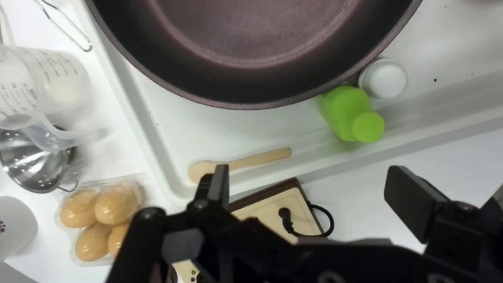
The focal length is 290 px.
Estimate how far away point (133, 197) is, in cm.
35.4
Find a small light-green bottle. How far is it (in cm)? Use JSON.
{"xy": [347, 108], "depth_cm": 22.5}
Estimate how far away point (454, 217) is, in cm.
11.0
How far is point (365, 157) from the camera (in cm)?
32.0
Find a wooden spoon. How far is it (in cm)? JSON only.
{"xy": [239, 161], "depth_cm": 34.3}
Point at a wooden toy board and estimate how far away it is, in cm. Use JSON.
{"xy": [271, 208], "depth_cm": 32.4}
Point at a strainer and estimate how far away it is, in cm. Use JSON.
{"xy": [35, 165], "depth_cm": 35.8}
